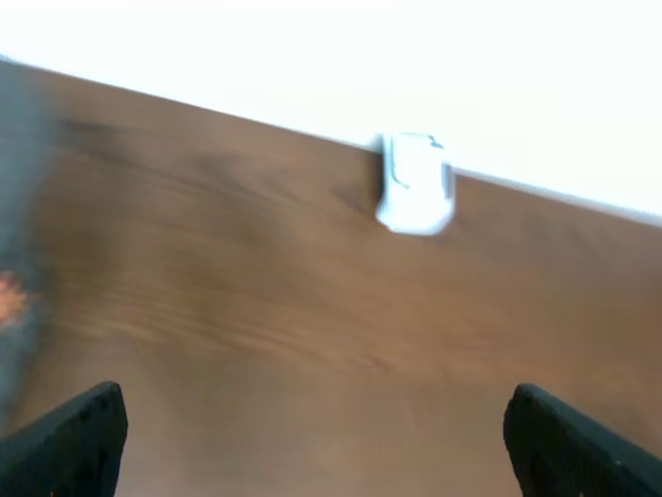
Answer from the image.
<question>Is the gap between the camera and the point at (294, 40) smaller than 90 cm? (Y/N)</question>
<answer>Y</answer>
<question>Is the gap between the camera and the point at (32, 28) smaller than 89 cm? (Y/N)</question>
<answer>Y</answer>
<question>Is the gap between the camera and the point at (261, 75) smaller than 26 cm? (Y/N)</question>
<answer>N</answer>
